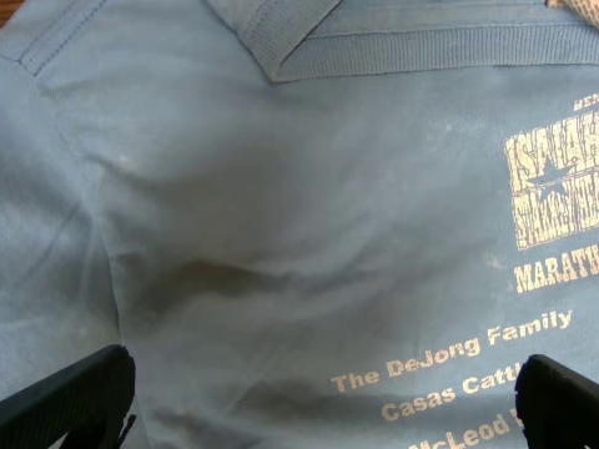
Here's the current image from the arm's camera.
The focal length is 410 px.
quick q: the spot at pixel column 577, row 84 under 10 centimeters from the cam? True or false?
false
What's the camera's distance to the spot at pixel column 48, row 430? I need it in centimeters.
7.1 centimeters
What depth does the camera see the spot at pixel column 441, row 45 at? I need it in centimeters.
16.2 centimeters
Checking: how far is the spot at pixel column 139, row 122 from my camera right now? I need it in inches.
7.1 inches
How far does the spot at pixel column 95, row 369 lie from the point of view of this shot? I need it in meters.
0.084 meters
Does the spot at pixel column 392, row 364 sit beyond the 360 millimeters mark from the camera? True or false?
false
